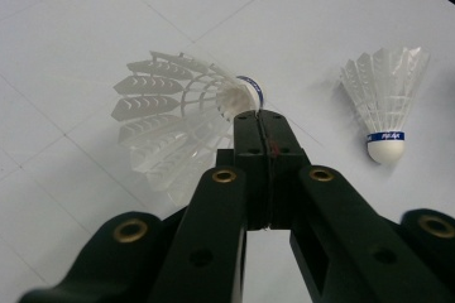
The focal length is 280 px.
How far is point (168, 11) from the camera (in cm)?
23.4
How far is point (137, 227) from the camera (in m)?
0.06
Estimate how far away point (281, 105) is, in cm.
22.0
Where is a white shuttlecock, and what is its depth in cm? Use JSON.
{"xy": [381, 78], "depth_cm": 19.4}
